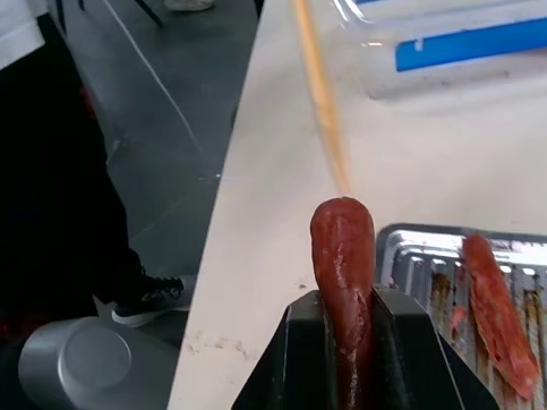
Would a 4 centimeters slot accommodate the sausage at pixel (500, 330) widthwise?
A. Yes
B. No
A.
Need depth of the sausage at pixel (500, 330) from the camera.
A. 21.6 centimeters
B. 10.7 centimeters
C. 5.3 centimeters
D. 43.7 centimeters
A.
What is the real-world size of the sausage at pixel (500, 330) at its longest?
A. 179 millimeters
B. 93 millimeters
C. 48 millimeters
B.
